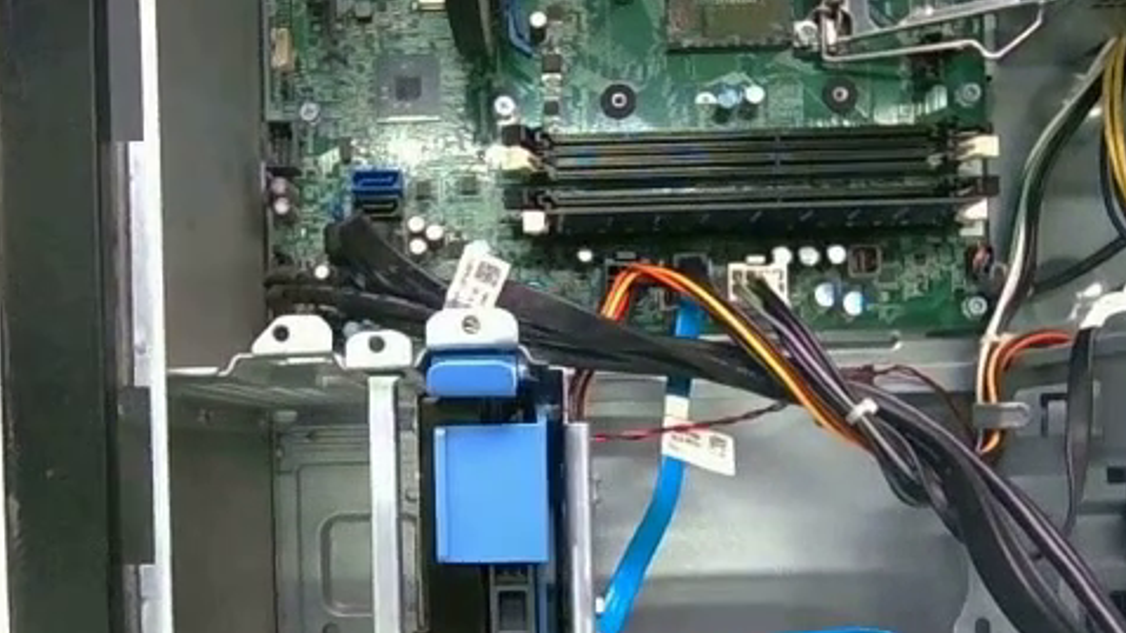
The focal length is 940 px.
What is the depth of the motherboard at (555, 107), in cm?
32.1
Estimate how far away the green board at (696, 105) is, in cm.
32.1
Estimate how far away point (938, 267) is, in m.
0.316
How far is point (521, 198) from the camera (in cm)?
29.9
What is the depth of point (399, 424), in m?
0.184
